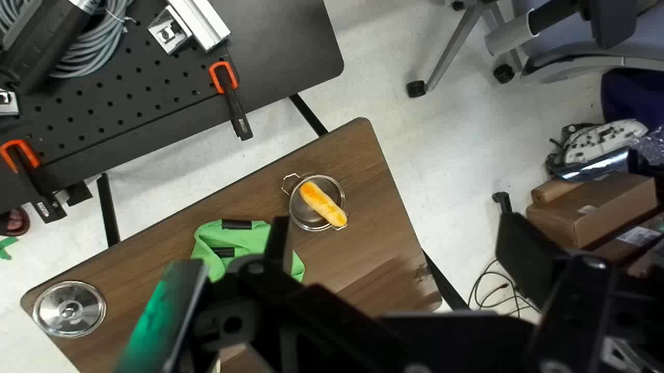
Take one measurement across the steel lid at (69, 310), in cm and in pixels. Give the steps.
Actual size ≈ 9.5 cm
Opposite edges: (69, 281), (69, 338)
Size in the image = 338 − 281 = 57 px
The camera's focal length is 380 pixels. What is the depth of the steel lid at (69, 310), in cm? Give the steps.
Depth = focal length × actual size / size in the image = 380 × 9.5 / 57 = 63.3 cm
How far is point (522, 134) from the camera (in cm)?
160.0
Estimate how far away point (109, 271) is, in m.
0.608
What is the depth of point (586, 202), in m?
1.501
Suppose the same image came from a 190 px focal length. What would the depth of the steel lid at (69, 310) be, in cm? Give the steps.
Depth = focal length × actual size / size in the image = 190 × 9.5 / 57 = 31.7 cm
